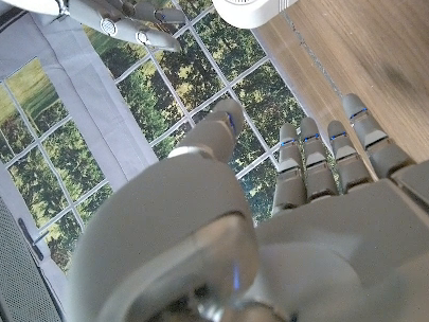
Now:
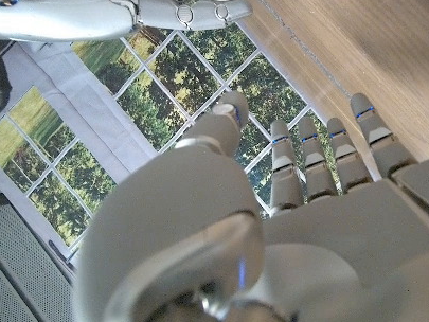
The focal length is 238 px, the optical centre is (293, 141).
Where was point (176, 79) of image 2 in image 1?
[180, 73]
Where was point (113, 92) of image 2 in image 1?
[115, 76]
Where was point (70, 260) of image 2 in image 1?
[37, 242]
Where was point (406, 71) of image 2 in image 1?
[420, 85]
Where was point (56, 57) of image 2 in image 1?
[64, 33]
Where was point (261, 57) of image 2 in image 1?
[268, 64]
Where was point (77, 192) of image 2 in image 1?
[59, 172]
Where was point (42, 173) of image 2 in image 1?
[27, 146]
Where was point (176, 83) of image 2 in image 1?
[179, 76]
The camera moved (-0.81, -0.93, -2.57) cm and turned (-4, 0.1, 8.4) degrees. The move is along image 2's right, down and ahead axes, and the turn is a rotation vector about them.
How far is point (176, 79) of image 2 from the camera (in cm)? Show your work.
In image 1: (180, 73)
Lens distortion: small, but non-square pixels can throw off triangulation
Depth by eye ≈ 66.5 cm
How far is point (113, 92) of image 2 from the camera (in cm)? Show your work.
In image 1: (115, 76)
Lens distortion: small, but non-square pixels can throw off triangulation
Depth by eye ≈ 67.7 cm
